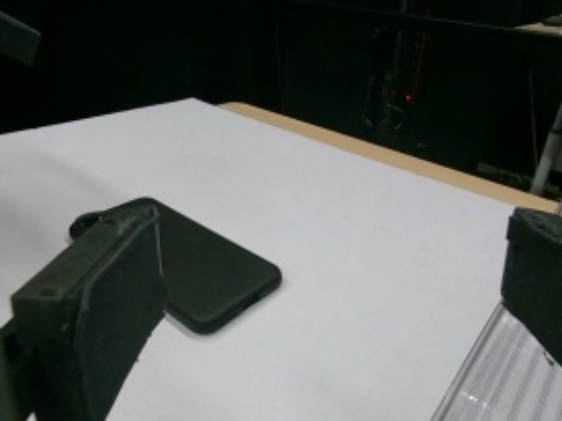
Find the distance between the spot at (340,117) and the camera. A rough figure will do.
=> approximately 176 centimeters
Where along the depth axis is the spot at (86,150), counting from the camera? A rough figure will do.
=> approximately 51 centimeters
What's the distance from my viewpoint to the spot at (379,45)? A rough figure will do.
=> approximately 190 centimeters
